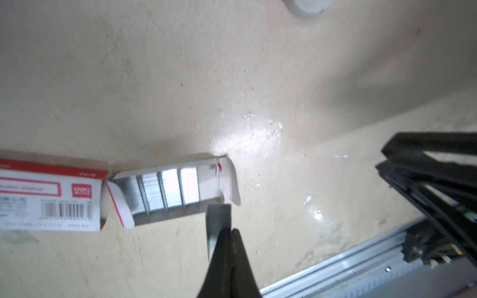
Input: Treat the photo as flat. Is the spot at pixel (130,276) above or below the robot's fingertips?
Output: The spot at pixel (130,276) appears below the robot's fingertips in the photo.
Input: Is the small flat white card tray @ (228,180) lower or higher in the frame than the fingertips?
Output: The small flat white card tray @ (228,180) is higher in the frame.
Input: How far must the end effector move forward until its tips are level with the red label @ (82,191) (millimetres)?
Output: 18 millimetres more.
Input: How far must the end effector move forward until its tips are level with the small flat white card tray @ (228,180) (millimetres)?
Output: 46 millimetres more.
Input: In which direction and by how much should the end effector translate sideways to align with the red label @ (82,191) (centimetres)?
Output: 8.7 centimetres left.
